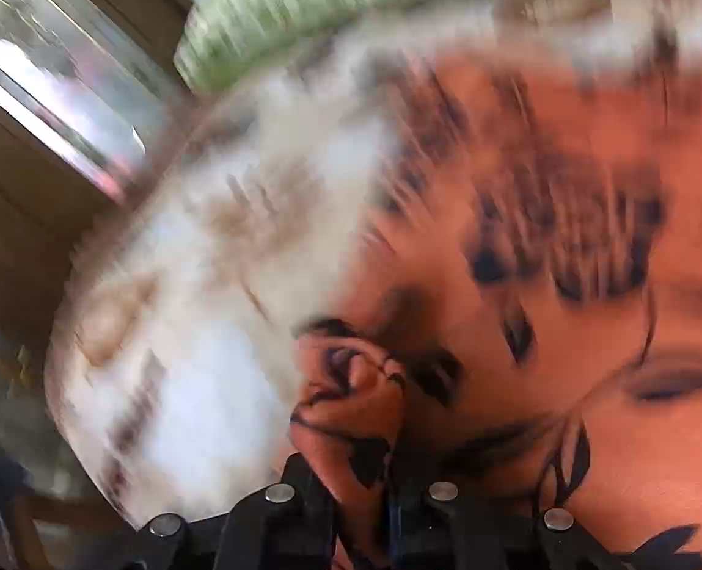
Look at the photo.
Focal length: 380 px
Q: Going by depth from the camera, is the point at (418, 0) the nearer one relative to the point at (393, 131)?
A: no
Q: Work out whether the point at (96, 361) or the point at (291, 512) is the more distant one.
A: the point at (96, 361)
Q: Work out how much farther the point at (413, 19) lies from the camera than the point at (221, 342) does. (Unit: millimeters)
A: 132 millimetres
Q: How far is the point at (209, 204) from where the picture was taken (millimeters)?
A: 321 millimetres
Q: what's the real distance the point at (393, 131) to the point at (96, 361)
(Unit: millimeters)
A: 332 millimetres
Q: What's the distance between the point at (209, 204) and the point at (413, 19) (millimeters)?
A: 303 millimetres
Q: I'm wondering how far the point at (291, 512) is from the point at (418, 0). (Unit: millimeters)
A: 505 millimetres
